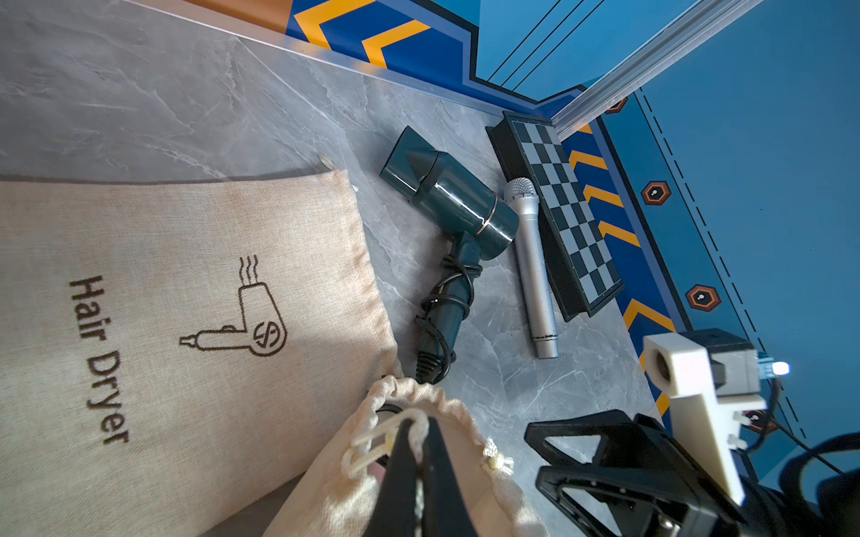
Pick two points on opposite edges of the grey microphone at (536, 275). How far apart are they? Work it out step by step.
True size: about 23.1 cm
Opposite edges: (517, 178), (553, 357)
Size in pixels = sqrt((553 - 517)^2 + (357 - 178)^2) = 183 px
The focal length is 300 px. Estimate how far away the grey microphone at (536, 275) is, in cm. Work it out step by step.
Depth = focal length * true size / size in pixels = 300 * 23.1 / 183 = 37.9 cm
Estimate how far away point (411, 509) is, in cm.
6.3
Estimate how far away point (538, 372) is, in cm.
38.6
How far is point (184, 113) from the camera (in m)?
0.237
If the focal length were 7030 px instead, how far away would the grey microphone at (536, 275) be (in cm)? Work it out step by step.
Depth = focal length * true size / size in pixels = 7030 * 23.1 / 183 = 887.4 cm
